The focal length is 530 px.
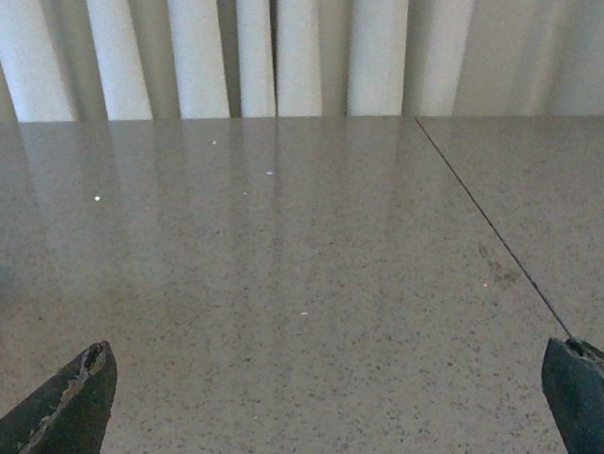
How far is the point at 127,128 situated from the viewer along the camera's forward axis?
680 millimetres

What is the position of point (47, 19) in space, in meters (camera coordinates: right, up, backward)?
(-0.327, 0.266, -0.660)

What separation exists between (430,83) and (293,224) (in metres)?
0.372

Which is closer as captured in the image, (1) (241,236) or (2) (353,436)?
(2) (353,436)

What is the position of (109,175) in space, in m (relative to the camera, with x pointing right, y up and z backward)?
(-0.206, 0.056, -0.558)

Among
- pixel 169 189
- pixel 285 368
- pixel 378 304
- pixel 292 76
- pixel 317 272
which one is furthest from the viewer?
pixel 292 76

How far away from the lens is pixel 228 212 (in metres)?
0.487

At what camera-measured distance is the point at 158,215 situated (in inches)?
18.93

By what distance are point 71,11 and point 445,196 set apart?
20.73 inches

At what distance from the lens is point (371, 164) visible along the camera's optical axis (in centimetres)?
58.7

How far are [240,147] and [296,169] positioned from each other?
0.093 meters

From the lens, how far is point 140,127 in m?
0.685

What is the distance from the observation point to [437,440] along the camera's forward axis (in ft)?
0.894

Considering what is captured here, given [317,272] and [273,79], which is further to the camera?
[273,79]

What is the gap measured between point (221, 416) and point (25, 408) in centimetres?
22.0

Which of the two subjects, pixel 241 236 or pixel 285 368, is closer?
pixel 285 368

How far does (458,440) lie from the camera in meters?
0.273

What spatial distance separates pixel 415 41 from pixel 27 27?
50.4 centimetres

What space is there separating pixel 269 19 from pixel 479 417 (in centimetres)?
55.0

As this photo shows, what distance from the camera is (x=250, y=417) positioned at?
28.1cm

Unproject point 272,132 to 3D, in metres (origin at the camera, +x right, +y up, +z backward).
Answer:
(-0.039, 0.119, -0.671)

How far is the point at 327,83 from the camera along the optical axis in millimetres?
737

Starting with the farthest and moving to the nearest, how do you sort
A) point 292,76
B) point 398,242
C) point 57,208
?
point 292,76, point 57,208, point 398,242
